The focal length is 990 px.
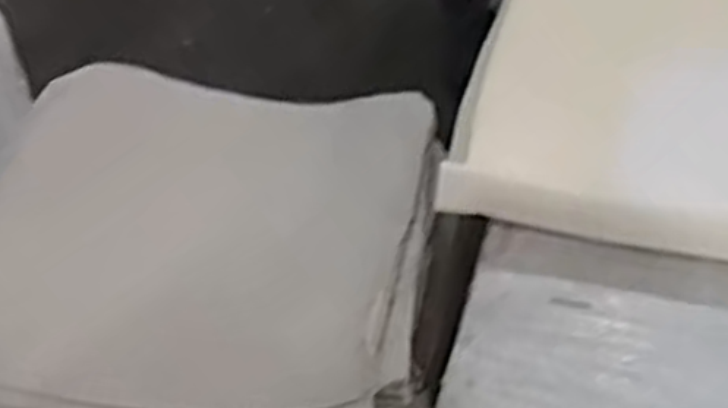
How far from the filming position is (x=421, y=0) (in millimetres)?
2223

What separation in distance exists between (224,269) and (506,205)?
30.2cm

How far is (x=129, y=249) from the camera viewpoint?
1051 mm

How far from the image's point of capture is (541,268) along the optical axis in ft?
3.102

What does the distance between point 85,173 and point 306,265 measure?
0.280 metres

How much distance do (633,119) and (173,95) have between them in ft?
1.835

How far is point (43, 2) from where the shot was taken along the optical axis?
244.0 centimetres

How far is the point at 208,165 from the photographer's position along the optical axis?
115.5cm

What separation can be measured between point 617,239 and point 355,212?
0.293 metres

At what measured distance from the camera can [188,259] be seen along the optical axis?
3.456 feet

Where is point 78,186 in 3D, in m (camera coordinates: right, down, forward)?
(-0.313, -0.018, 1.112)

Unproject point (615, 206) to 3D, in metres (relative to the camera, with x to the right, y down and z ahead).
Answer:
(0.253, 0.003, 0.983)

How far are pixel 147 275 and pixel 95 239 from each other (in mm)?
71

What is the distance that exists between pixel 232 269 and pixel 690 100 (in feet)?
1.711

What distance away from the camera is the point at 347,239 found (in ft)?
3.533

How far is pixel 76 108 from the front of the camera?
3.938 feet

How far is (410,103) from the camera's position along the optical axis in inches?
48.14

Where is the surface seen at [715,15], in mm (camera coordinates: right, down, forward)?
(406, -217, 1138)
